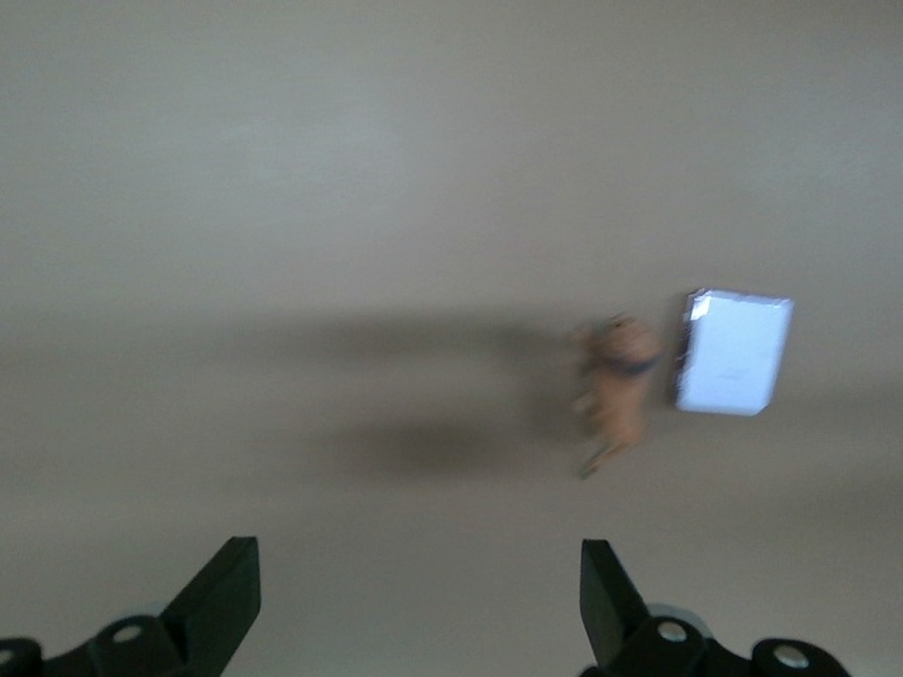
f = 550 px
If someone accidentally deleted half the image and the phone survived, which half went, right or left?
Left
Laying a cloth over one half of the frame, left or right, which half leaves the phone uncovered?
Left
From the camera's perspective, should a hand pushing the statue sideways toward the gripper start on its right or left side?
Right
Which edge of the image, left or right, is the gripper closer to than the statue is?
Left
